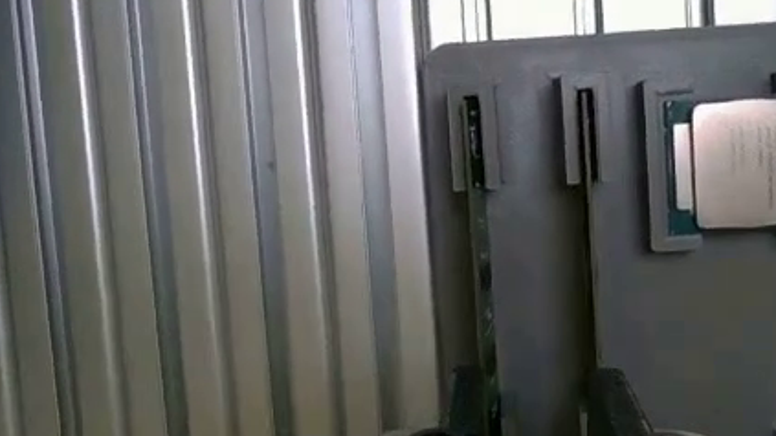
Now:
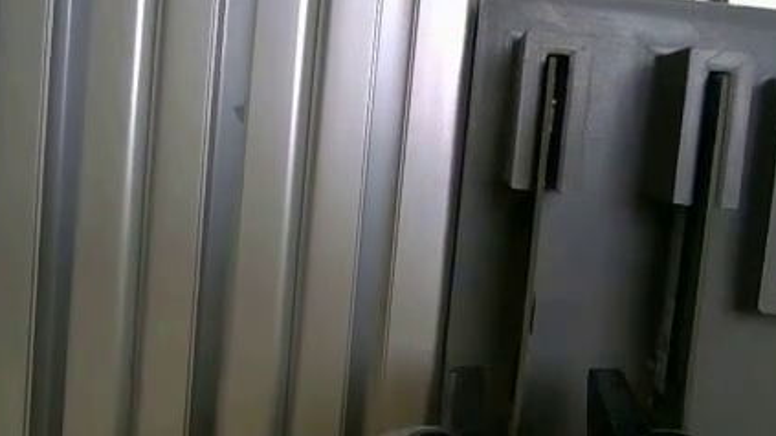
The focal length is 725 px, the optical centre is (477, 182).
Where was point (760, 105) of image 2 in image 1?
[632, 102]
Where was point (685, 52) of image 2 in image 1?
[558, 78]
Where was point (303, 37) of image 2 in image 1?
[305, 108]
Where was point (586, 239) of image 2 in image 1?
[523, 218]
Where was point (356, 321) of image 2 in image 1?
[375, 301]
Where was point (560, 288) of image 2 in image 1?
[511, 256]
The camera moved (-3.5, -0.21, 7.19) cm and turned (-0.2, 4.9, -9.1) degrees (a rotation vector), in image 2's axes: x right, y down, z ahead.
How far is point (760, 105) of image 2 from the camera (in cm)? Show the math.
Match in image 1: (632, 102)
Lens distortion: small
Corrected for the turn = (632, 102) rotated by (0.2, -4.9, 9.1) degrees = (579, 121)
Parallax in x = 579 - 760 = -181 px
Pixels from centre = 579 - 477 = 102 px
Depth = (focal length * move right - pixels from centre * move ahead) / parallax = (725 * (-3.5) - 102 * 7.19) / (-181) = (-2537.5 - 733.38) / (-181) = -3270.88 / (-181) = 18.1 cm
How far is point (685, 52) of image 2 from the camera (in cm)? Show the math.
Match in image 1: (558, 78)
Lens distortion: small
Corrected for the turn = (558, 78) rotated by (0.2, -4.9, 9.1) degrees = (511, 85)
Parallax in x = 511 - 685 = -174 px
Pixels from centre = 511 - 477 = 34 px
Depth = (focal length * move right - pixels from centre * move ahead) / parallax = (725 * (-3.5) - 34 * 7.19) / (-174) = (-2537.5 - 244.46) / (-174) = -2781.96 / (-174) = 16.0 cm
